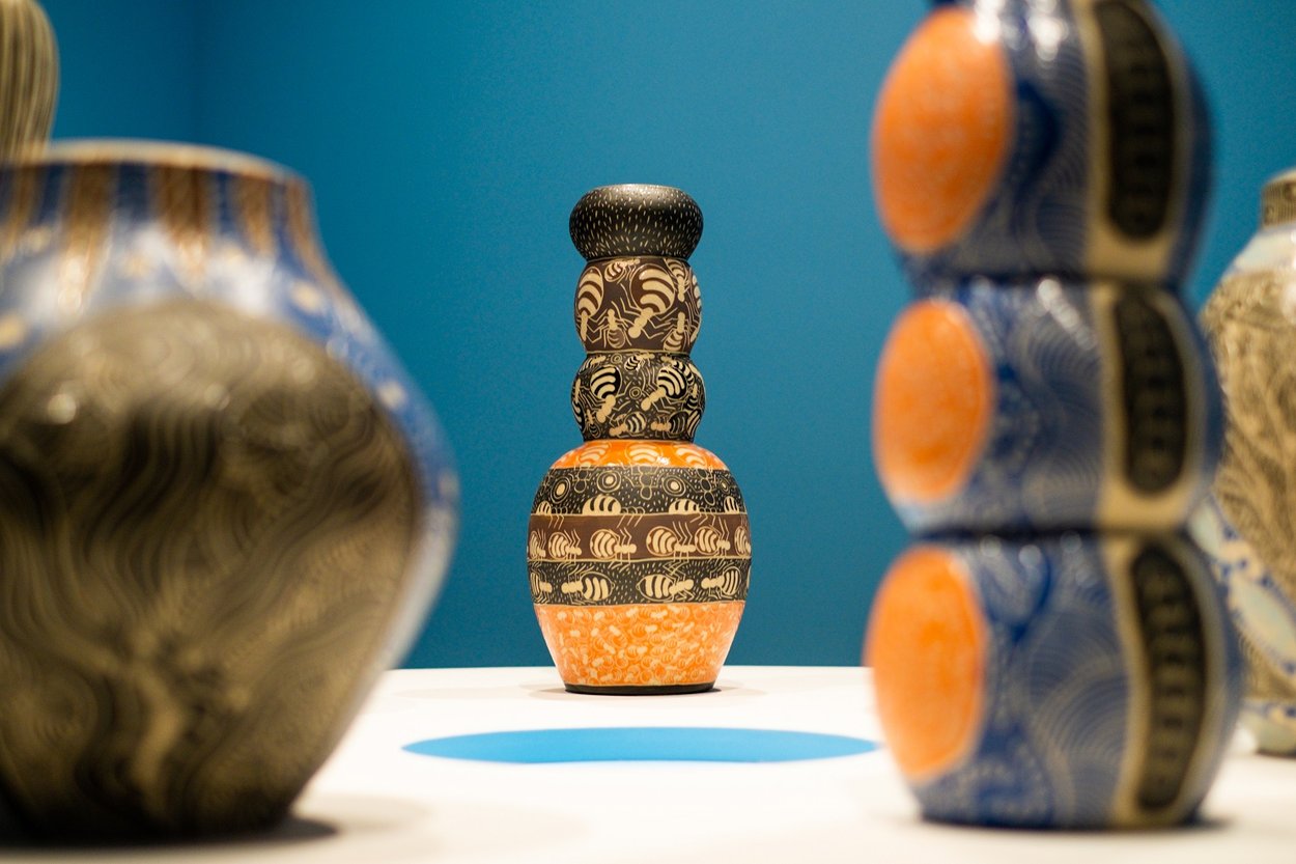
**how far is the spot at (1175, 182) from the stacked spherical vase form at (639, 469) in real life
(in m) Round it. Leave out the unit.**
1.0

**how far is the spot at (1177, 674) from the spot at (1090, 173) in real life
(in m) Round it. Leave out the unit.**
0.3

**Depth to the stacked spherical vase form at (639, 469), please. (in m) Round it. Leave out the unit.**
2.3

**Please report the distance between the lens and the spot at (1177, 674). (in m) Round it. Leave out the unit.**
1.3

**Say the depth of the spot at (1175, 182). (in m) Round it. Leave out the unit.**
1.3

